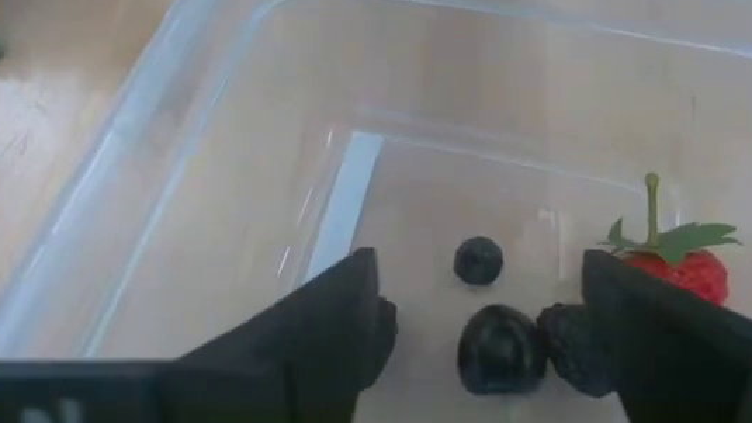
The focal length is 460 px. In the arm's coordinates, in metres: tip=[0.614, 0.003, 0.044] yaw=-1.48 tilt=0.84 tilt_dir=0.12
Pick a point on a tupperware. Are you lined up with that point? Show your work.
Tupperware: pixel (401, 104)
Where the gripper would land if lowered straight down: (470, 322)
Offset right in the picture ≈ -0.024 m
Offset up in the picture ≈ 0.080 m
Picture right, in the arm's axes = (cos(yaw), sin(yaw)) = (cos(-1.48), sin(-1.48)) = (0.091, -0.996)
Picture up, in the arm's axes = (-sin(yaw), cos(yaw)) = (0.996, 0.091)
Move = offset right × picture right + offset up × picture up = -0.024 × (0.091, -0.996) + 0.080 × (0.996, 0.091) = (0.077, 0.031) m
Goal = tip + move = (0.614, 0.003) + (0.077, 0.031) = (0.691, 0.034) m
Distance to move = √(0.077² + 0.031²) = 0.083 m
Lined up (within 0.02 m)? 0.083 ≥ 0.02, so no
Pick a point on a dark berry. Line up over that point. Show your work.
Dark berry: pixel (480, 253)
Where the gripper would land if lowered straight down: (470, 322)
Offset right in the picture ≈ 0.003 m
Offset up in the picture ≈ 0.021 m
Picture right, in the arm's axes = (cos(yaw), sin(yaw)) = (cos(-1.48), sin(-1.48)) = (0.091, -0.996)
Picture up, in the arm's axes = (-sin(yaw), cos(yaw)) = (0.996, 0.091)
Move = offset right × picture right + offset up × picture up = 0.003 × (0.091, -0.996) + 0.021 × (0.996, 0.091) = (0.021, -0.001) m
Goal = tip + move = (0.614, 0.003) + (0.021, -0.001) = (0.635, 0.002) m
Distance to move = √(0.021² + (-0.001)²) = 0.021 m
Lined up before moving (within 0.02 m)? 0.021 ≥ 0.02, so no
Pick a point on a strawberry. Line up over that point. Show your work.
Strawberry: pixel (671, 256)
Where the gripper would land if lowered straight down: (470, 322)
Offset right in the picture ≈ 0.052 m
Offset up in the picture ≈ 0.011 m
Picture right, in the arm's axes = (cos(yaw), sin(yaw)) = (cos(-1.48), sin(-1.48)) = (0.091, -0.996)
Picture up, in the arm's axes = (-sin(yaw), cos(yaw)) = (0.996, 0.091)
Move = offset right × picture right + offset up × picture up = 0.052 × (0.091, -0.996) + 0.011 × (0.996, 0.091) = (0.016, -0.051) m
Goal = tip + move = (0.614, 0.003) + (0.016, -0.051) = (0.630, -0.048) m
Distance to move = √(0.016² + (-0.051)²) = 0.053 m
Lined up before moving (within 0.02 m)? 0.053 ≥ 0.02, so no
